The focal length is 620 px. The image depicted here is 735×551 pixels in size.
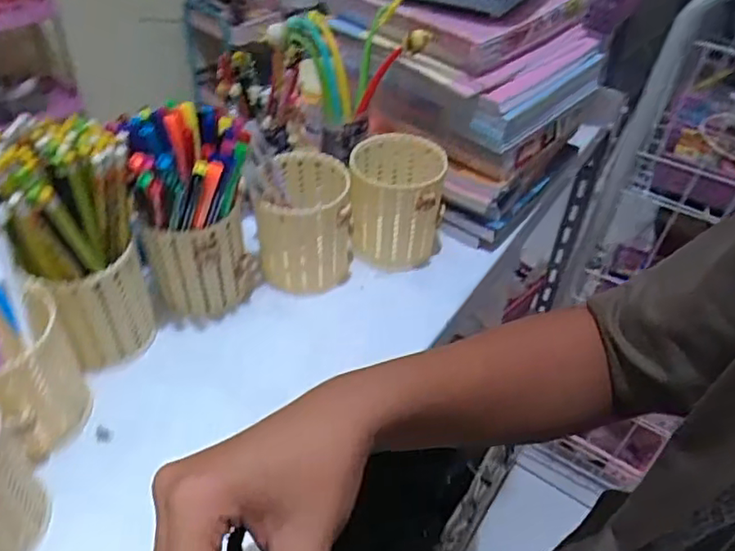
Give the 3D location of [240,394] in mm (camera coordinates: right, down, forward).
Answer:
(-101, 95, 492)

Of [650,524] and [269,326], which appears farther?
[269,326]

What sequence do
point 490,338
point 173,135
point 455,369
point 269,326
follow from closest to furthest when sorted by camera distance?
point 455,369
point 490,338
point 173,135
point 269,326

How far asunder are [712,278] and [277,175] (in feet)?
1.159

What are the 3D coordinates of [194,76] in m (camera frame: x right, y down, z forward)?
(-0.605, -0.696, 2.161)

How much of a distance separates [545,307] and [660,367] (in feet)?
2.608

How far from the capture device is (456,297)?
57.3 cm

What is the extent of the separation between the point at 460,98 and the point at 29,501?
452mm

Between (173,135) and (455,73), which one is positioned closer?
(173,135)

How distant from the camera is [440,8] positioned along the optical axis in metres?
0.557

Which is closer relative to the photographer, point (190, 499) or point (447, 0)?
point (190, 499)

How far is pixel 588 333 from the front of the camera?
1.427 ft

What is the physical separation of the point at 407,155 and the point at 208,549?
41.9 centimetres

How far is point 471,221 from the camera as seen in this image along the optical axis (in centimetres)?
60.2

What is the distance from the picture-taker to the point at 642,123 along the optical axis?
99.5 cm

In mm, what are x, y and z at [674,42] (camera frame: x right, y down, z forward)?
(437, -331, 880)

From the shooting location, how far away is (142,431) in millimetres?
461

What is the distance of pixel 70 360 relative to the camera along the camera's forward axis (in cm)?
45.1

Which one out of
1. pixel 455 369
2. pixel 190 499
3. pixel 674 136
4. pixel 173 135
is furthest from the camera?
pixel 674 136

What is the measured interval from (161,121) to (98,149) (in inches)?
2.16

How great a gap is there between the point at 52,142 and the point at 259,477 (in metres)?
0.277

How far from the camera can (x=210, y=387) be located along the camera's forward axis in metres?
0.485

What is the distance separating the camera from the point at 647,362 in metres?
0.409
